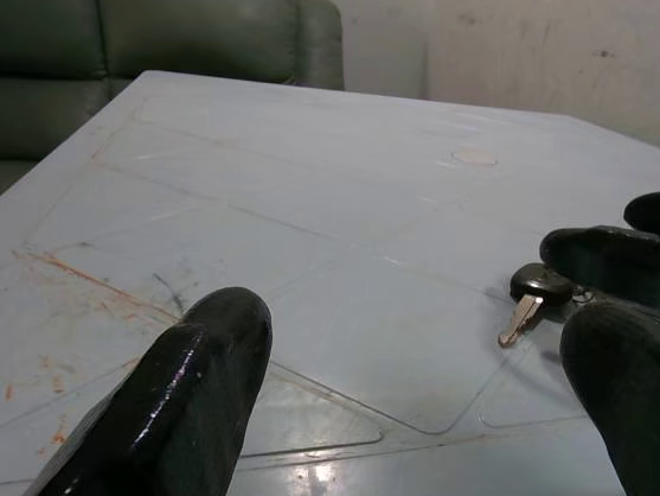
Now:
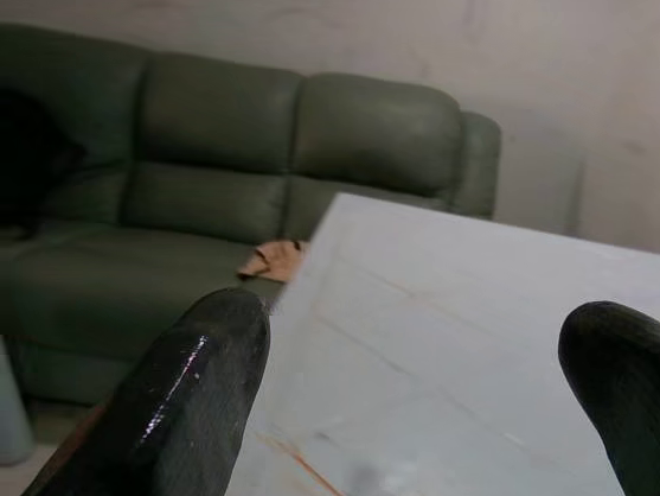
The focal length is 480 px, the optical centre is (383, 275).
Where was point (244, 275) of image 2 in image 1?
hidden
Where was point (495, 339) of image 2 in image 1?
[299, 166]
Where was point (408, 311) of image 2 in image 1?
[208, 153]
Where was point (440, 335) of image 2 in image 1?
[239, 167]
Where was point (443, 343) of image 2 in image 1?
[242, 172]
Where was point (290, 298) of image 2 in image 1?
[65, 150]
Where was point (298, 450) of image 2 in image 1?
[51, 255]
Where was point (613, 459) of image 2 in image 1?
on the gripper
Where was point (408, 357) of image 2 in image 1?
[199, 184]
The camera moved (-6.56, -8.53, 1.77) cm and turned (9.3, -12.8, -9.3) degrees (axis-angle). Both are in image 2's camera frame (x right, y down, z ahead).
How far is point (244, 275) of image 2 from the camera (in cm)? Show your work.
Match in image 1: hidden, so can't triangulate
Estimated depth ~ 107.0 cm
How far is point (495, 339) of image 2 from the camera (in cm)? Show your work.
Match in image 1: (299, 166)
Lens distortion: small
With the camera's turn undone = (299, 166) rotated by (-9.3, 12.8, 9.3) degrees = (419, 243)
Shift in y = 243 - 339 = -96 px
Pixels from centre = 243 - 275 = -32 px
Depth = (focal length * move down - pixels from centre * move ahead) / shift = (480 * (-8.53) - (-32) * 1.77) / (-96) = (-4094.4 - (-56.64)) / (-96) = -4037.76 / (-96) = 42.1 cm
